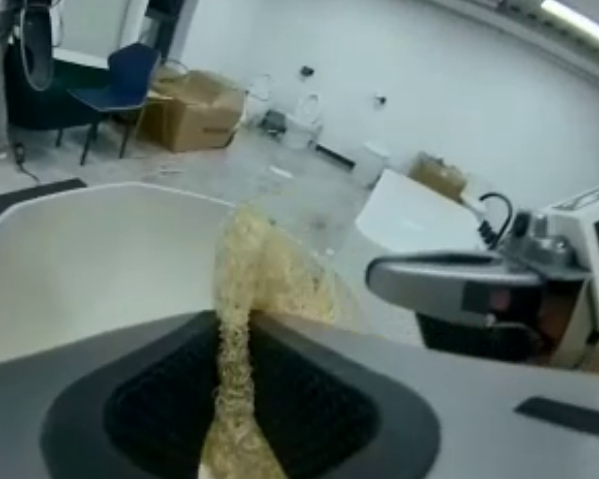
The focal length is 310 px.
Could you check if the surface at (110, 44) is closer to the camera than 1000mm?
no
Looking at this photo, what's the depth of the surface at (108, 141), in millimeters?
approx. 2020mm
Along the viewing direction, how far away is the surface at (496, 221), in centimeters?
approx. 404.7cm
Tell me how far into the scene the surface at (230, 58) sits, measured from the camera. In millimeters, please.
approx. 3919mm
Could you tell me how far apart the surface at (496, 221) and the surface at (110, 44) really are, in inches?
approx. 202.5in
